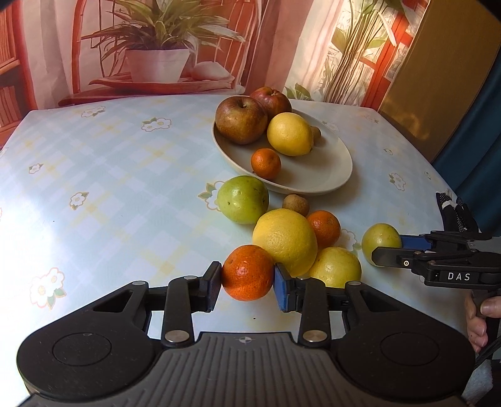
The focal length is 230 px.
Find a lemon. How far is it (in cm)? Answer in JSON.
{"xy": [289, 134], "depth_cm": 24.9}
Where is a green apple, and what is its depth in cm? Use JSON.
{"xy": [242, 199], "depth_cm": 19.3}
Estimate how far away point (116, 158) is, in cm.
23.3
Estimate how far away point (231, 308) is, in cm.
16.6
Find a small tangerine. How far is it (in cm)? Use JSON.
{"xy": [247, 273], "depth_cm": 12.7}
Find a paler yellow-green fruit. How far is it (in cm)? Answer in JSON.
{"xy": [337, 266], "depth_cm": 16.2}
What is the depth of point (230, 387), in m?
0.041
